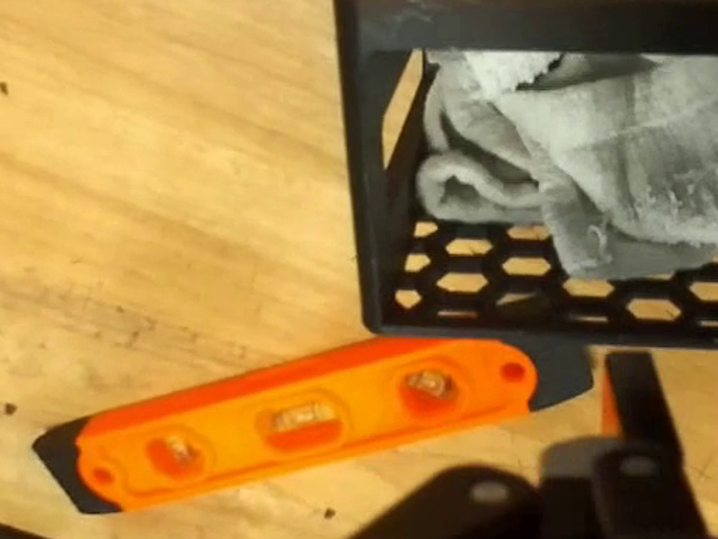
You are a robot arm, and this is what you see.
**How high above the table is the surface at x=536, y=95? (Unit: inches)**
4

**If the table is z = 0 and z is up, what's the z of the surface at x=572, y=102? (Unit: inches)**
4

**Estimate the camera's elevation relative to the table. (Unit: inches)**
13

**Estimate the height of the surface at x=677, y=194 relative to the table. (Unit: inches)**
5

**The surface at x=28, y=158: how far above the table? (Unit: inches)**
0

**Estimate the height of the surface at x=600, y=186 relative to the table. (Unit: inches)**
5

